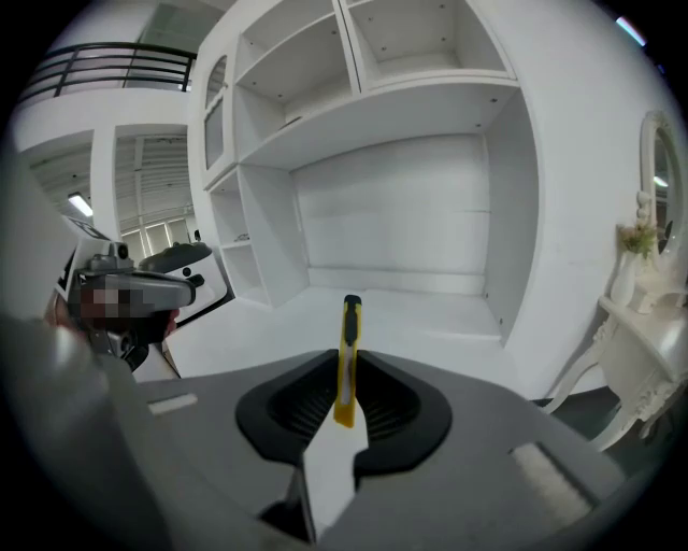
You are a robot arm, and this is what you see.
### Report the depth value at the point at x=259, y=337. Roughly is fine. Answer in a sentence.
The distance from the camera to the point at x=259, y=337 is 421 mm.

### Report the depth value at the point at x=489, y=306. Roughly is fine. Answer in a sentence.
The distance from the camera to the point at x=489, y=306 is 373 mm.

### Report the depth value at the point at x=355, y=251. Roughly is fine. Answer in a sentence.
The distance from the camera to the point at x=355, y=251 is 611 mm.

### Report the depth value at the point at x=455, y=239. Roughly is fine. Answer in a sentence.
The distance from the camera to the point at x=455, y=239 is 442 mm.

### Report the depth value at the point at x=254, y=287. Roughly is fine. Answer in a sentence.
The distance from the camera to the point at x=254, y=287 is 748 mm.

